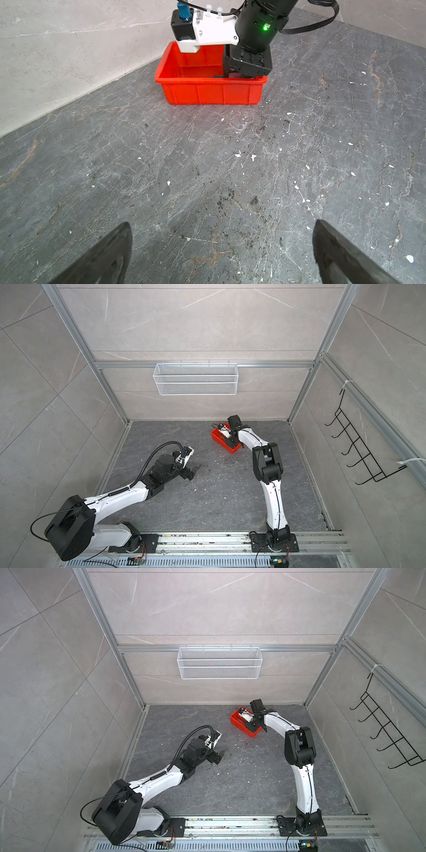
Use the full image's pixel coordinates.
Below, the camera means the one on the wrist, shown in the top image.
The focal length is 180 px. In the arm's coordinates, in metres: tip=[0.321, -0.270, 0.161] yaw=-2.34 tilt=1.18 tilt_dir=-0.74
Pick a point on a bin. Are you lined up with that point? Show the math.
Bin: pixel (210, 93)
Going straight down, the gripper lands at: (231, 273)
Error right in the image ≈ -0.025 m
Error up in the image ≈ 0.247 m
Image right, in the arm's axes = (cos(yaw), sin(yaw)) = (cos(-2.34), sin(-2.34)) = (-0.696, -0.718)
Image up, in the arm's axes = (-sin(yaw), cos(yaw)) = (0.718, -0.696)
Move = error right × image right + error up × image up = -0.025 × (-0.696, -0.718) + 0.247 × (0.718, -0.696) = (0.195, -0.154) m
Target = tip + move = (0.321, -0.270) + (0.195, -0.154) = (0.516, -0.424) m
Length of the move = √(0.195² + (-0.154)²) = 0.248 m
Lined up (within 0.02 m)? 0.248 ≥ 0.02, so no
